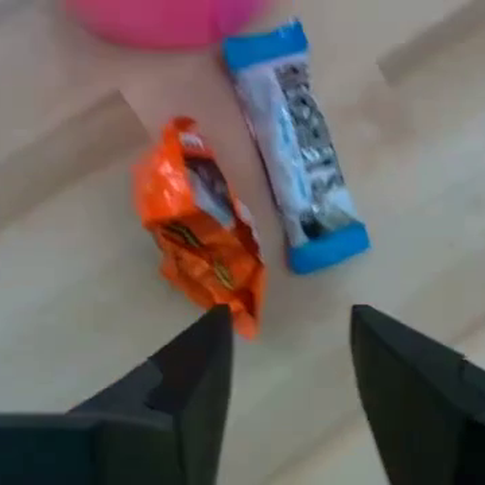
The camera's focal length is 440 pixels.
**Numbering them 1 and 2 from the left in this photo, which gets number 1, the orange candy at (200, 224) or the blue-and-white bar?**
The orange candy.

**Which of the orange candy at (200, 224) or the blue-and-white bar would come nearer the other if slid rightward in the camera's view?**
The orange candy.

